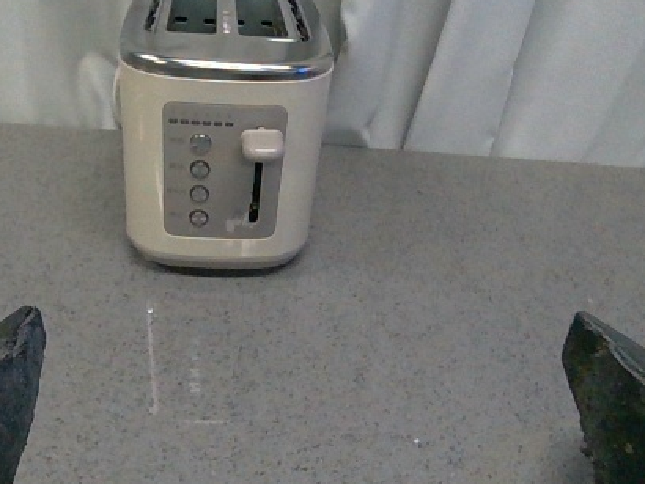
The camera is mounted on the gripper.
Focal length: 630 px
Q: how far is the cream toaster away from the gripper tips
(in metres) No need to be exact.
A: 0.34
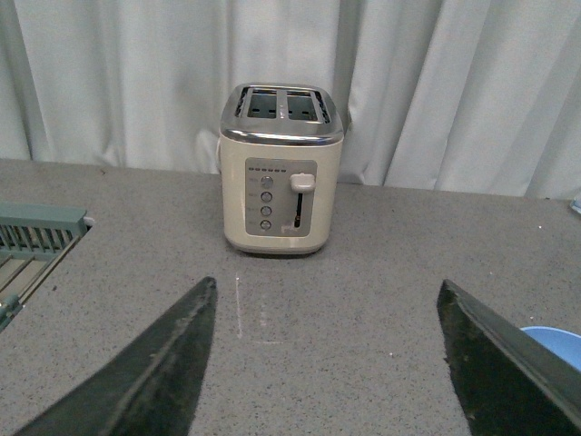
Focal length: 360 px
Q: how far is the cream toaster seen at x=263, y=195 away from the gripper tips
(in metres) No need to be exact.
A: 0.35
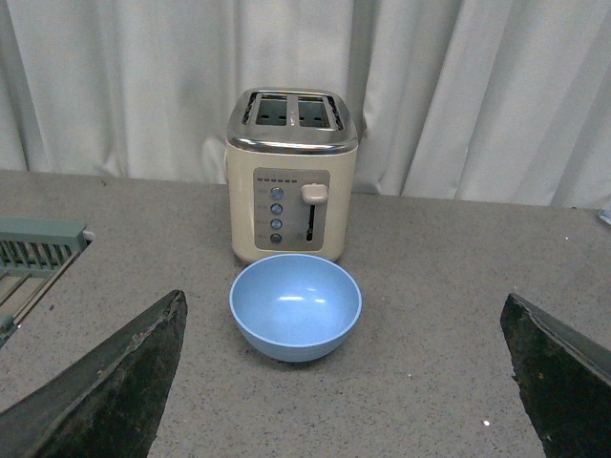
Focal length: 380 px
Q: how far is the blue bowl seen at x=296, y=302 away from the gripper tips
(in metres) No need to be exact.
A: 0.36
